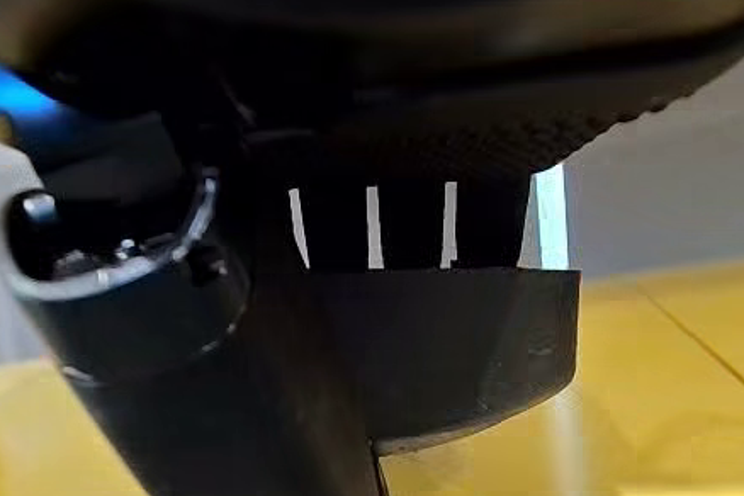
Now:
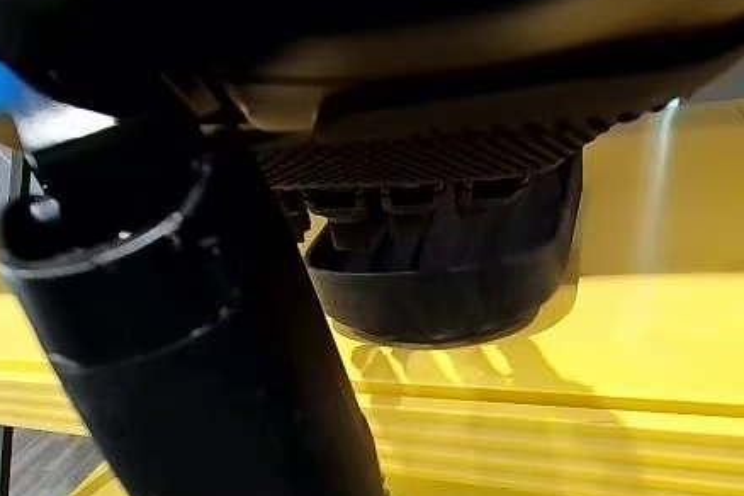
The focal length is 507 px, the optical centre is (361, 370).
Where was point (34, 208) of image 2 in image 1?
on the gripper
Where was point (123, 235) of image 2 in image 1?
on the gripper
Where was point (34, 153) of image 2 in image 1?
on the gripper
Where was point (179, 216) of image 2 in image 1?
on the gripper
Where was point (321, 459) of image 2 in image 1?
on the gripper
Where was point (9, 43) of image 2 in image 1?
on the gripper
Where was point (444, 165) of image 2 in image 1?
on the gripper
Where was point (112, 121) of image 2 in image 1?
on the gripper
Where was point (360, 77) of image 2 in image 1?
on the gripper
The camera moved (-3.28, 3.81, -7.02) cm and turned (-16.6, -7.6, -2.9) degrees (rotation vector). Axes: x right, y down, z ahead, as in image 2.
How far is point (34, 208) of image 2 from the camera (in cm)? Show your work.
Same point in image 1: it moves with the camera, so can't triangulate
Depth ~ 6.0 cm
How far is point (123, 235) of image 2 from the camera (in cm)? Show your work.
Same point in image 1: it moves with the camera, so can't triangulate
Depth ~ 5.5 cm
